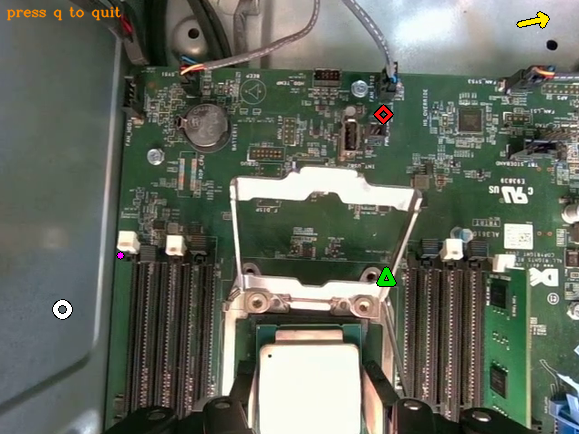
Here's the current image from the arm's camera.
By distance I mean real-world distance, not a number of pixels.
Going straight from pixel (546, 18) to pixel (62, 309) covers 26 cm.
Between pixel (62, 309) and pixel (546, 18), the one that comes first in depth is pixel (62, 309).
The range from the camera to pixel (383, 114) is 17 cm.
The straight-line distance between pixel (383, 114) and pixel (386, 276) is 7 cm.
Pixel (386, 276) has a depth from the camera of 16 cm.
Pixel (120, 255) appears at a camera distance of 16 cm.
